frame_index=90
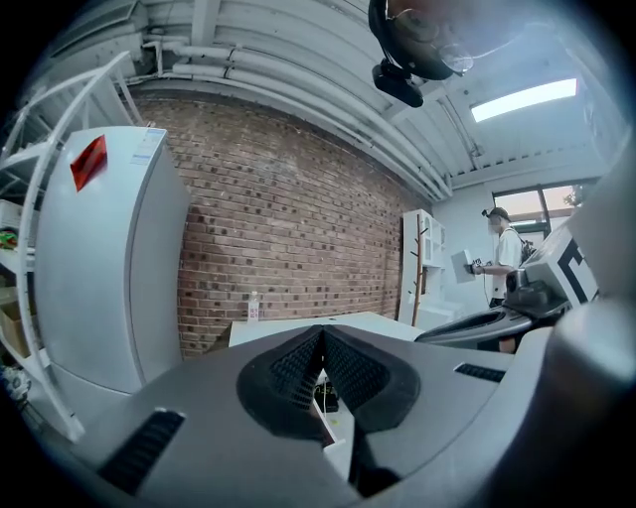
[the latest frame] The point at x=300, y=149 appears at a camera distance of 1.11 metres.
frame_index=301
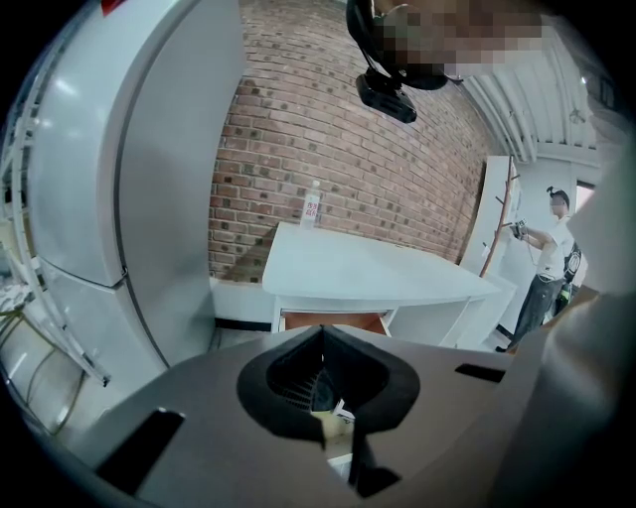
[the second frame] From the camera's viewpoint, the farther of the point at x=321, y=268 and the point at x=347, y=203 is the point at x=347, y=203.
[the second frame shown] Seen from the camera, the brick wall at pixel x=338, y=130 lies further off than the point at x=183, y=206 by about 0.26 metres.
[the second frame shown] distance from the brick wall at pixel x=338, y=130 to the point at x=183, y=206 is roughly 0.75 metres
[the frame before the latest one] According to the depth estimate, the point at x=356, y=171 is 1.42 metres from the camera.
